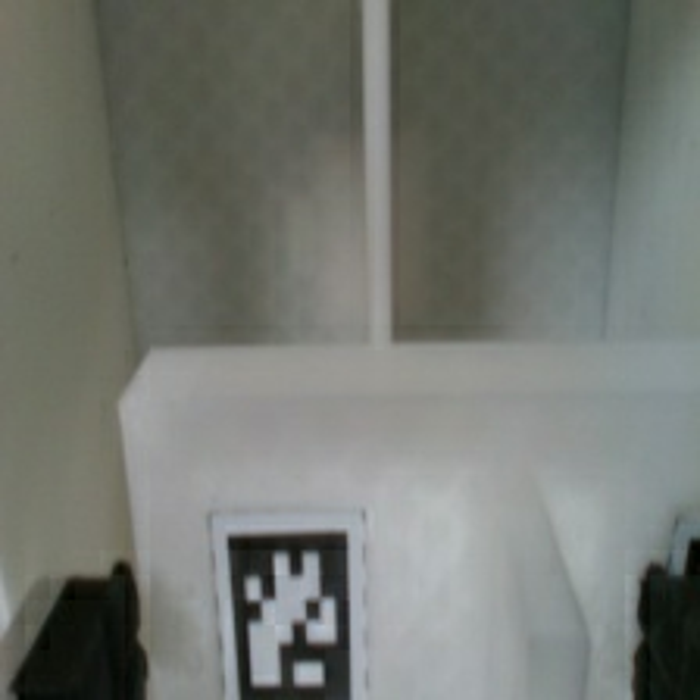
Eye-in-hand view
- What's the z-distance of pixel (242, 420) from the camera? No need to be exact.
- around 8 cm
- From where this photo was taken, how far away is pixel (354, 667)? No need to be exact.
- around 9 cm
- For the log: distance between pixel (448, 523) and the cabinet at pixel (407, 454)? No need to be exact.
- around 1 cm
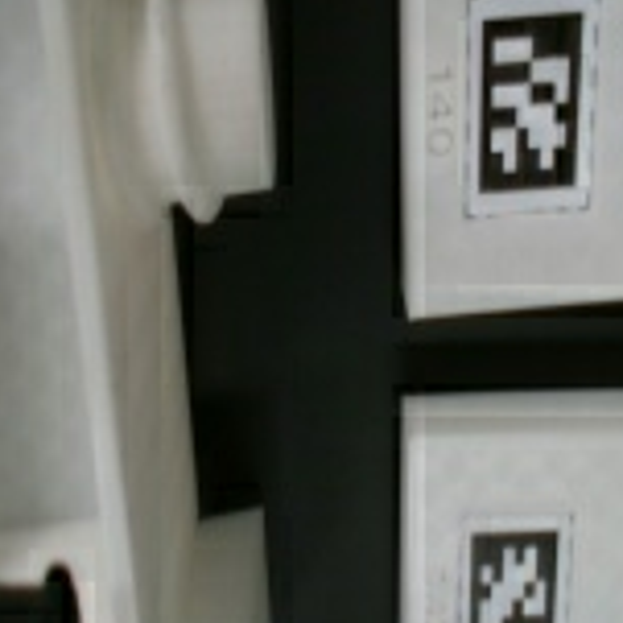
- What's the z-distance of the round knob at pixel (195, 80) from the camera? No need to be exact.
- around 10 cm
- From where this photo was taken, how far away is pixel (30, 150)? No need to be exact.
- around 14 cm
- For the log: distance between pixel (35, 509) and pixel (464, 406)? No need to be exact.
- around 10 cm
